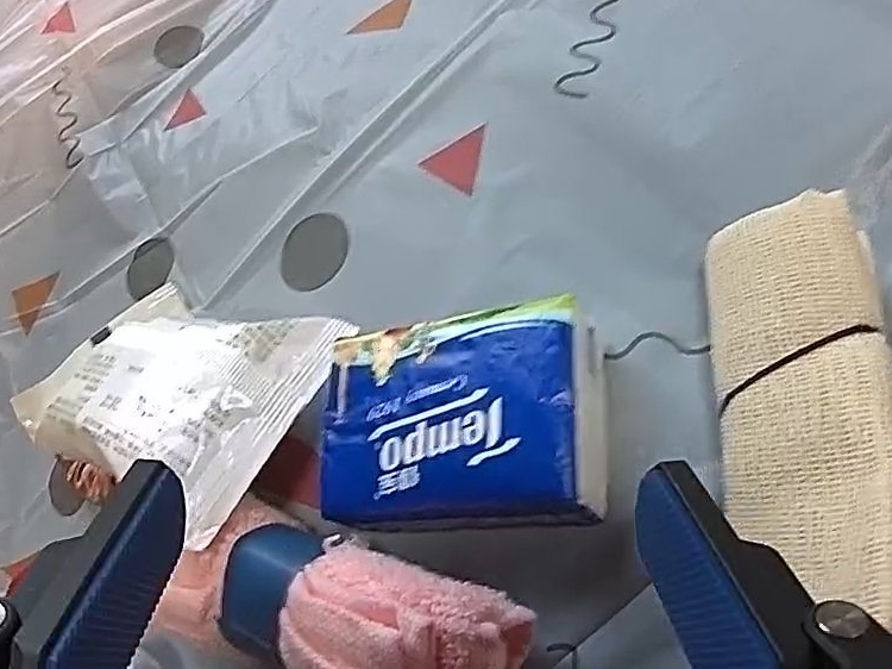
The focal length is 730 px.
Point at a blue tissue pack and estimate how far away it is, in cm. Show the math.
Pixel: (462, 413)
Endpoints: (458, 316), (465, 526)
Size in pixels = √((465 - 458)² + (526 - 316)²) = 210 px
True size ≈ 5.3 cm
Depth = focal length · true size / size in pixels = 730 · 5.3 / 210 = 18.4 cm
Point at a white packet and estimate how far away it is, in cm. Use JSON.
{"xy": [188, 401], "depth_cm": 19.5}
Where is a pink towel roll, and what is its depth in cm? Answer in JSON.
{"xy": [402, 651], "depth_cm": 14.1}
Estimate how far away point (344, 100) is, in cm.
29.1
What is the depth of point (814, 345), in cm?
13.6
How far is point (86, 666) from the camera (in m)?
0.07
